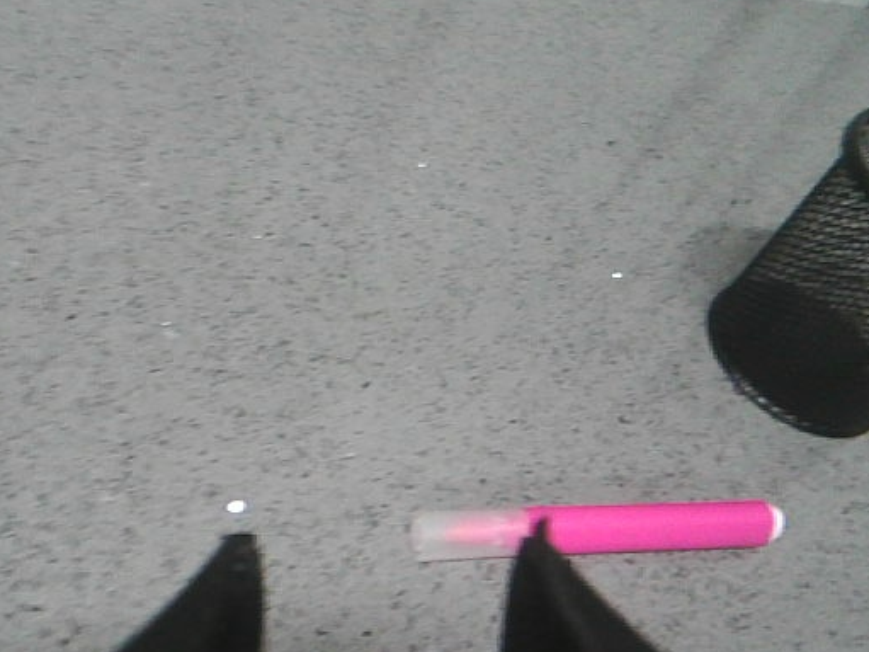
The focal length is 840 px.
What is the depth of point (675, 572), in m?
0.282
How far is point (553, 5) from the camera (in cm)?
49.7
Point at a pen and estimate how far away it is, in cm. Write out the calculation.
Location: (597, 530)
Opposite edges: (596, 507), (598, 554)
Size in the image = sqrt((598 - 596)**2 + (554 - 507)**2) = 47 px
Real size ~ 1.5 cm
Depth = focal length * real size / size in the image = 840 * 1.5 / 47 = 26.8 cm
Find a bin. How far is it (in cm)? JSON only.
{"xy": [839, 288], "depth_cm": 29.6}
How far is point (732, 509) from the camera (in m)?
0.285
